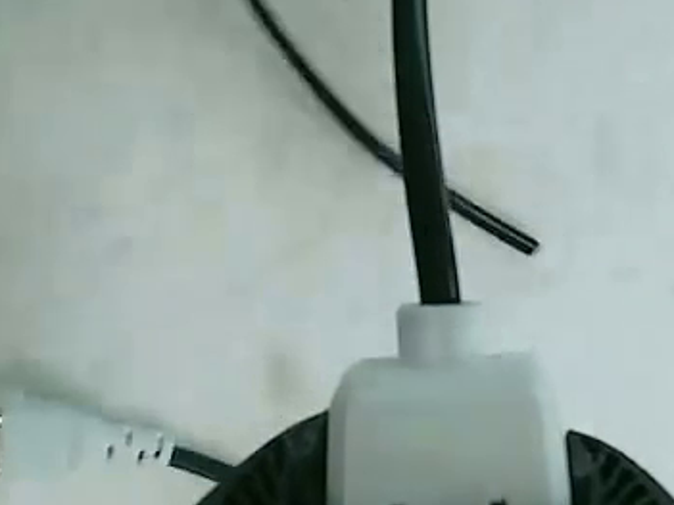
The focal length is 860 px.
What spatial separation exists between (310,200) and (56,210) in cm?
5.6

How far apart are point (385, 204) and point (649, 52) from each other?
78 millimetres

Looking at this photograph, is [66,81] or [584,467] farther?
[66,81]

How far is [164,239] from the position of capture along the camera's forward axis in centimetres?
20.9

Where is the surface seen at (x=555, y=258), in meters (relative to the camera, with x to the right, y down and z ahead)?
(0.056, 0.001, 0.220)

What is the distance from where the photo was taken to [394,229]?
0.705ft

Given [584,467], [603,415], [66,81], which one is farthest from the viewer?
[603,415]

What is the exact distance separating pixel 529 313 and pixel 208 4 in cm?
10.6

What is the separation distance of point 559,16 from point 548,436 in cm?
13.2

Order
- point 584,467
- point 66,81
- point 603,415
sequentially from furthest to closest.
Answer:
1. point 603,415
2. point 66,81
3. point 584,467

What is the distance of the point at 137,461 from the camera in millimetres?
214

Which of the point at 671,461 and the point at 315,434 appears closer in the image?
the point at 315,434

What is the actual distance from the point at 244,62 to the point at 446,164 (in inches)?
2.05

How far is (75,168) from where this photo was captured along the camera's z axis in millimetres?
206

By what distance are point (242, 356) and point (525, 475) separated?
0.114m

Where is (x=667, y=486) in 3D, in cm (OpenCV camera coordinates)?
(9.3, 6.6, 23.2)

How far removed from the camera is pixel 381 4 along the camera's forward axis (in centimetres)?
20.8

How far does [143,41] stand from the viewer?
204mm

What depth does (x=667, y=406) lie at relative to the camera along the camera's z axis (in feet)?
0.750

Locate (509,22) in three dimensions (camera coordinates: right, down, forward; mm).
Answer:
(42, -56, 212)

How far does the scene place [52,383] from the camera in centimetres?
21.0

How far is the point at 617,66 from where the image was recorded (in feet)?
0.709

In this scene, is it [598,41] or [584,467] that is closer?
[584,467]
